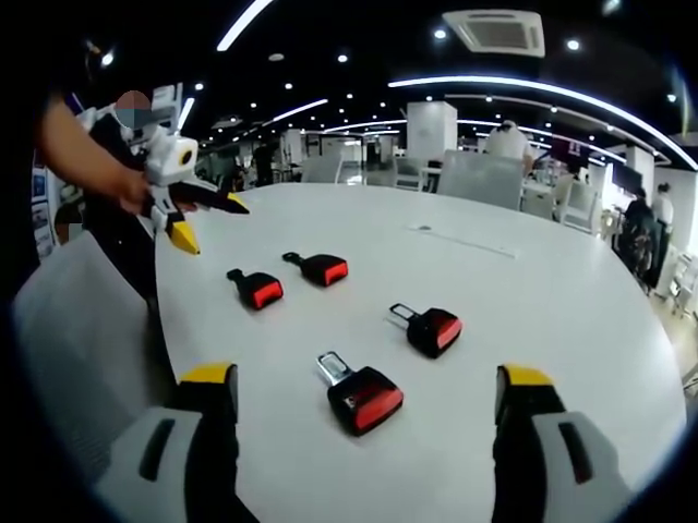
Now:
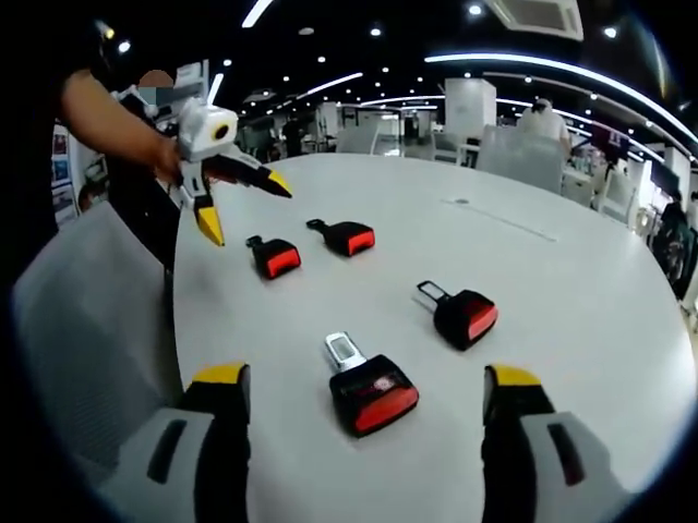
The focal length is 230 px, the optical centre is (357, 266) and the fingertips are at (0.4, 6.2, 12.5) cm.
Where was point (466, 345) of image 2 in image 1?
[437, 354]
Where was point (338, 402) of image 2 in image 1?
[336, 409]
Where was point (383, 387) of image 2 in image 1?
[374, 391]
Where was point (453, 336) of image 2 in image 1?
[425, 347]
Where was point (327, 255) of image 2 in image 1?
[306, 286]
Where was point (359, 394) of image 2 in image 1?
[354, 398]
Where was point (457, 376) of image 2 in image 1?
[432, 380]
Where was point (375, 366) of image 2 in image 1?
[364, 376]
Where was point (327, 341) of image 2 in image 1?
[318, 361]
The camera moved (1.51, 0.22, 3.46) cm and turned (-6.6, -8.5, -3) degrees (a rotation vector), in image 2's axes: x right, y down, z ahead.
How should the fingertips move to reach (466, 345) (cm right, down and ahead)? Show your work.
Match in image 1: (437, 354)
Lens distortion: noticeable, but triangulation still works here
With the camera's turn undone = (437, 354) rotated by (6.6, 8.5, 3) degrees = (469, 334)
Disparity in y = 334 − 345 = -11 px
Pixels from centre = 334 − 266 = 68 px
Depth = (focal length × move down − pixels from centre × move ahead) ÷ disparity = (230 × 0.22 − 68 × 3.46) ÷ (-11) = (50.6 − 235.28) ÷ (-11) = -184.68 ÷ (-11) = 16.8 cm
Right of the camera ≈ 9.1 cm
Down from the camera ≈ 6.6 cm
Offset = (right, down, depth) − fingertips = (9.1, 6.6, 16.8) − (0.4, 6.2, 12.5) = (8.7, 0.4, 4.3) cm
Between the fingers? no
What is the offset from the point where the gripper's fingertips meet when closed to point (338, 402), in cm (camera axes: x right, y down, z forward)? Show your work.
Match in image 1: (336, 409)
Lens distortion: too large to triangulate
Depth by eye ≈ 13.2 cm
Right of the camera ≈ -1.2 cm
Down from the camera ≈ 9.0 cm
Offset = (right, down, depth) − fingertips = (-1.2, 9.0, 13.2) − (0.4, 6.2, 12.5) = (-1.6, 2.8, 0.7) cm
Between the fingers? no
